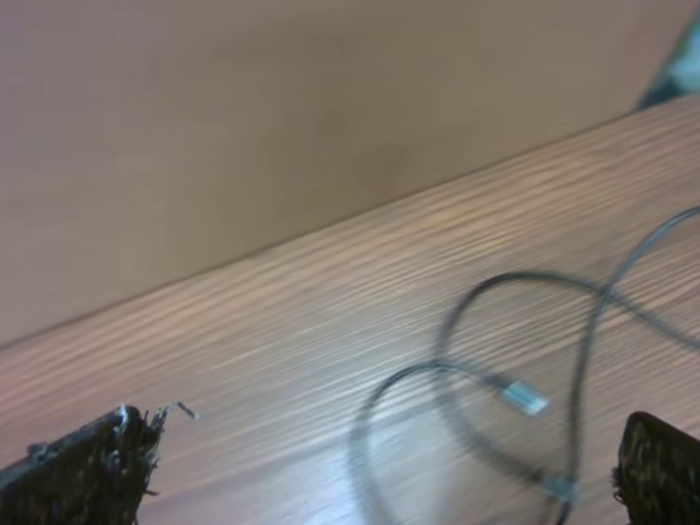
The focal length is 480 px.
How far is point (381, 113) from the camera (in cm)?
32.2
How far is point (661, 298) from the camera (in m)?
0.369
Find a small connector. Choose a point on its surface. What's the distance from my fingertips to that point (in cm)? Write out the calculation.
Where the fingertips would meet: at (391, 434), depth ≈ 9.5 cm
Small connector: at (518, 394), depth ≈ 34.5 cm
Ahead = object depth - fingertip depth = 34.5 - 9.5 = 25.0 cm
Right of the fingertips ≈ 9.2 cm
Down from the fingertips ≈ 6.3 cm
Total distance = √(ahead² + right² + down²) = √(25.0² + 9.2² + 6.3²) = 27.4 cm
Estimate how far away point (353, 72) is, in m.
0.284
